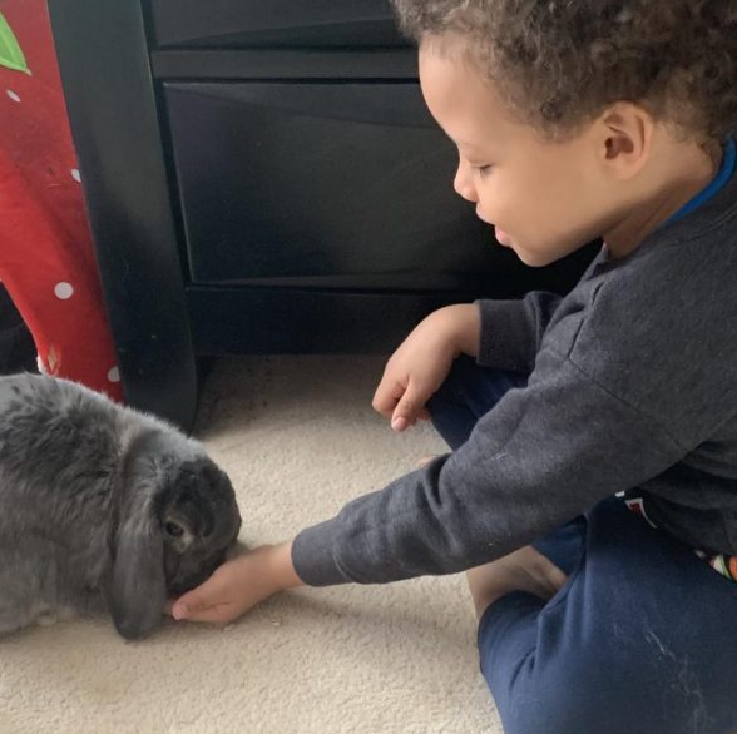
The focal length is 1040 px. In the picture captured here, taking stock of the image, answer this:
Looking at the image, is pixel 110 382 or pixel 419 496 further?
pixel 110 382

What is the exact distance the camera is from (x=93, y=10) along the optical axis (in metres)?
0.89

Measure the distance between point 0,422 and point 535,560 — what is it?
1.62 ft

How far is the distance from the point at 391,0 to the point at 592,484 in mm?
411

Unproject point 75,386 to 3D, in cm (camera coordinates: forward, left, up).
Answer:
(100, 28, -2)

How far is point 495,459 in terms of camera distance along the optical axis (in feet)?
2.55

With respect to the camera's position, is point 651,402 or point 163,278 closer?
point 651,402

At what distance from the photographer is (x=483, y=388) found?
1.00m

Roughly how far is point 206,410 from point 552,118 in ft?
2.22

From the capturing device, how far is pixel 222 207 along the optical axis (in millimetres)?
1010

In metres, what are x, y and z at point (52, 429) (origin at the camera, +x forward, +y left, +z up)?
(0.93, 0.28, -0.06)

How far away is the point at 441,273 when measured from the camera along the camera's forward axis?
1.06 m

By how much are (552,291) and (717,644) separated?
395mm

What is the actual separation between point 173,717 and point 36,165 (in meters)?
0.60

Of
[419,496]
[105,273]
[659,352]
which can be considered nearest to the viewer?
[659,352]

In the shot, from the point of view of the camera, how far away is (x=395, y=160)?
969 millimetres

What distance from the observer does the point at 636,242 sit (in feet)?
2.57

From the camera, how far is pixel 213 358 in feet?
4.29

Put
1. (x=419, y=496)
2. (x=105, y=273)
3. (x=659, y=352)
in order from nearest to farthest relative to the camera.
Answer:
1. (x=659, y=352)
2. (x=419, y=496)
3. (x=105, y=273)

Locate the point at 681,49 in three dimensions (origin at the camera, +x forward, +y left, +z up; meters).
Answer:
(0.66, -0.20, 0.21)

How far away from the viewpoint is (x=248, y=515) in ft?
3.57

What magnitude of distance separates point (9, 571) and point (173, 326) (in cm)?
31

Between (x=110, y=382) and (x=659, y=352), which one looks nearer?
(x=659, y=352)
